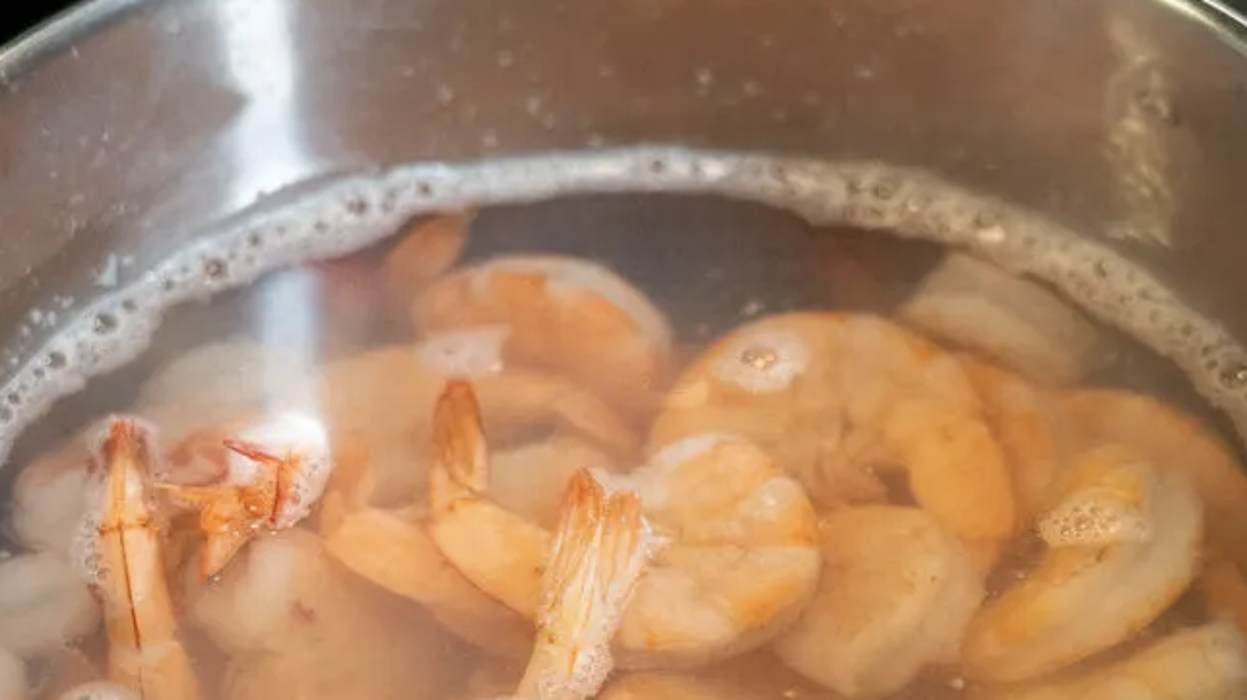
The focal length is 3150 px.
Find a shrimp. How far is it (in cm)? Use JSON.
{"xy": [691, 516], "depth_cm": 45.4}
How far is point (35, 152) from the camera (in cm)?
47.5
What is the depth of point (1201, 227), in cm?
49.7
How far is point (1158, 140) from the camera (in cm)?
48.9
